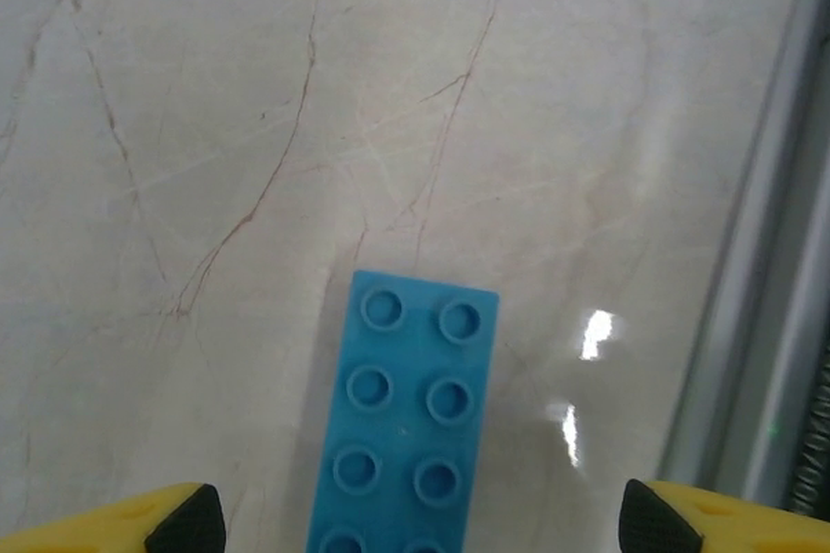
Project the fingertip-to-blue brick at <395, 483> vector onto the approach axis: how long is it? (in centimetres) Number only. 1.4
If I wanted my jaws lined up with the blue brick at <395, 483>, how far would I slide sideways? (in centimetres) 0.5 left
